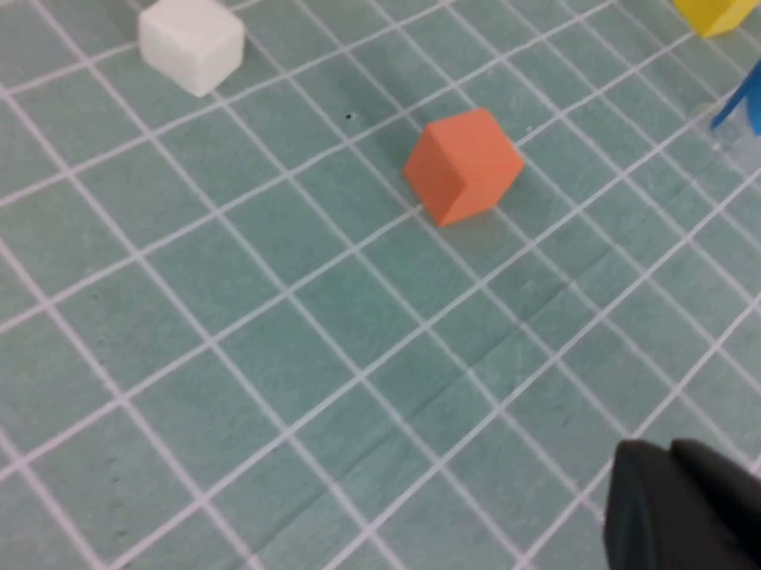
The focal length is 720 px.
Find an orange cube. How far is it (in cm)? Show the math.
Position in the image: (464, 164)
Endpoints: (416, 192), (507, 136)
Size in pixels = √((507 − 416)² + (192 − 136)²) = 107 px
Real size ≈ 5.0 cm
Depth = focal length × real size / size in pixels = 720 × 5.0 / 107 = 33.6 cm
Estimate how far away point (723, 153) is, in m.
0.439
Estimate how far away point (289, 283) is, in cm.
31.4
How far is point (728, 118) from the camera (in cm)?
43.1
